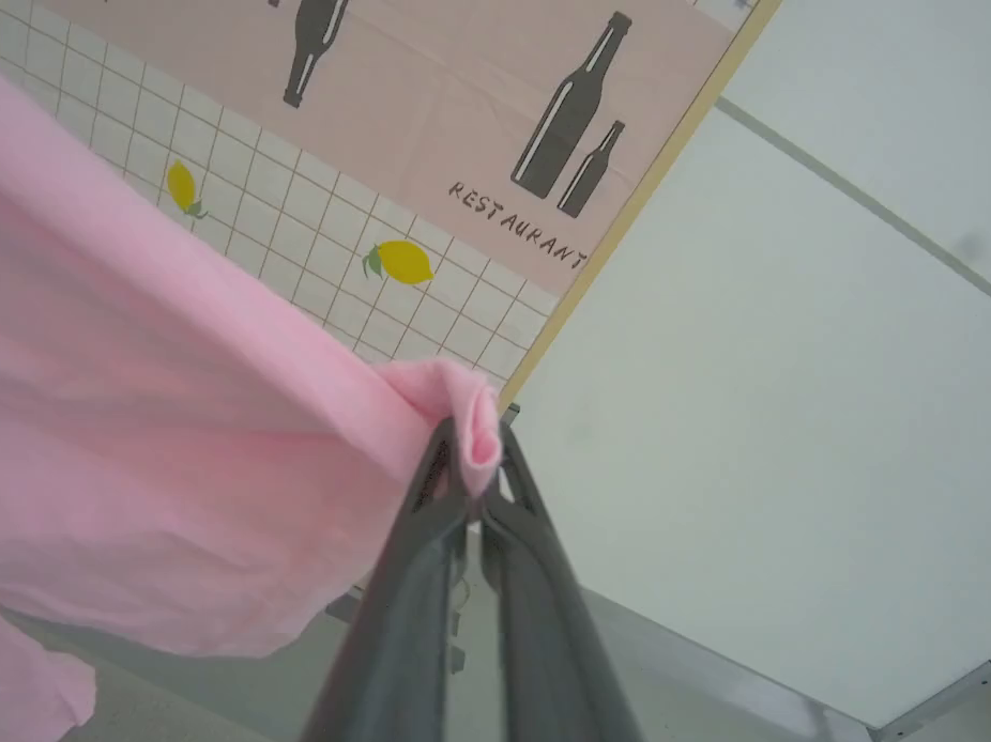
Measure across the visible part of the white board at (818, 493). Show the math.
Actual size ~ 78.8 cm
Edge pixels: (712, 648), (965, 281)
Size in pixels = sqrt((965 - 712)**2 + (648 - 281)**2) = 446 px
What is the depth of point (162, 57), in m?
0.575
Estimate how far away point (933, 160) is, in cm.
65.0
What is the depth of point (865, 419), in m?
0.815
